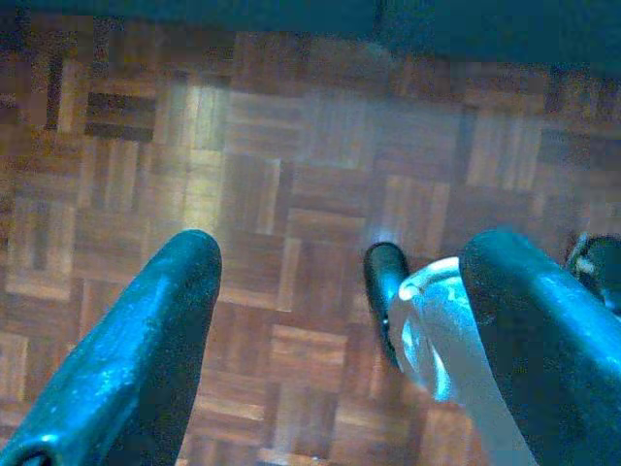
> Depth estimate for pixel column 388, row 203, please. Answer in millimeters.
642 mm.
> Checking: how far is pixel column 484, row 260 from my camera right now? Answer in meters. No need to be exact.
0.09 m.
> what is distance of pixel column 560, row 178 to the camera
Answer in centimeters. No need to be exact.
62 cm.
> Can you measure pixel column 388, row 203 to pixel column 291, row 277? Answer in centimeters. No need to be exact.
20 cm.
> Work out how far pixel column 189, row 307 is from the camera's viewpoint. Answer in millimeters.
75 mm.
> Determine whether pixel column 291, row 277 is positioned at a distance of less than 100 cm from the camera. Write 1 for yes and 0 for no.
1
